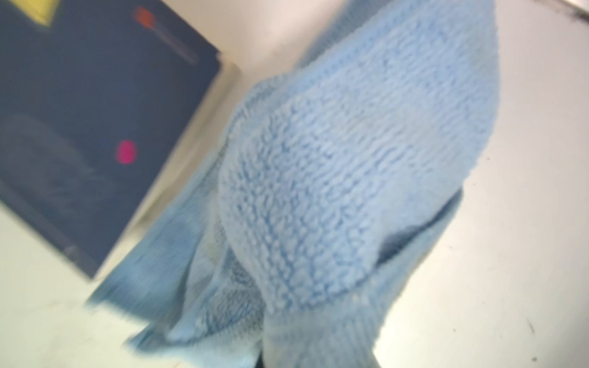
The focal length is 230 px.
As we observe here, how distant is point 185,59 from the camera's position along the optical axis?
10.1 centimetres

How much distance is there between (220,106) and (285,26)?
4.5cm

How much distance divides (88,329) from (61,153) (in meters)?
0.10

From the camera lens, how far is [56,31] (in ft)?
0.35

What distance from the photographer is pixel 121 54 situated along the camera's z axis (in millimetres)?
106

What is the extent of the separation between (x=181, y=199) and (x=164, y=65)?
2.31 inches

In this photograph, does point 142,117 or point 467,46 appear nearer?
point 467,46

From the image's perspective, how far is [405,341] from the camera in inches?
4.71

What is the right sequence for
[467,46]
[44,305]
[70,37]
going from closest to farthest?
[467,46] < [70,37] < [44,305]

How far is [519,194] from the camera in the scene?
0.337 ft

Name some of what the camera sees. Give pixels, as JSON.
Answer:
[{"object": "blue cloth", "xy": [343, 158]}]

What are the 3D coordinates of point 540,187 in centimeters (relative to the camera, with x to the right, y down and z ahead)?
(10.9, 0.1, 10.1)

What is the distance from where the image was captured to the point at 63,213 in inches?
4.82

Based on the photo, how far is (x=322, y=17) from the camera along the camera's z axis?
99mm

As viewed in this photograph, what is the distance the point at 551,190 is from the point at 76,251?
0.23m

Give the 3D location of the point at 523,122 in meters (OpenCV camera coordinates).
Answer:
(0.099, -0.025, 0.098)

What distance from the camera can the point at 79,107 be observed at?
0.11m

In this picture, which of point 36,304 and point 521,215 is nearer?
point 521,215
